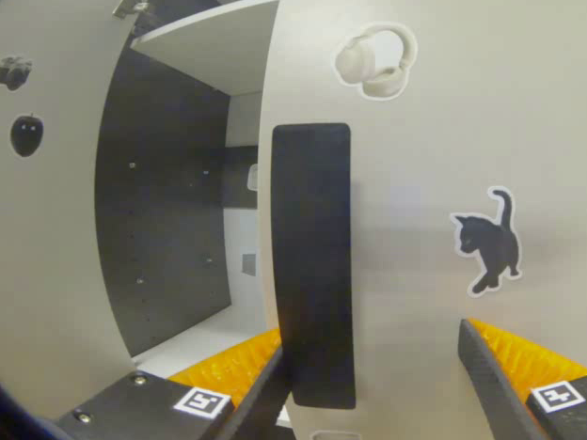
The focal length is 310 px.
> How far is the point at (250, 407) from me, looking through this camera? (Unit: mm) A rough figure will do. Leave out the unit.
83
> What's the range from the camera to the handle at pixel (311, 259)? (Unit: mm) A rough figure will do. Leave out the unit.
121
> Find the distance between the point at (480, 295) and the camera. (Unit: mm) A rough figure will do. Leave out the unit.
127
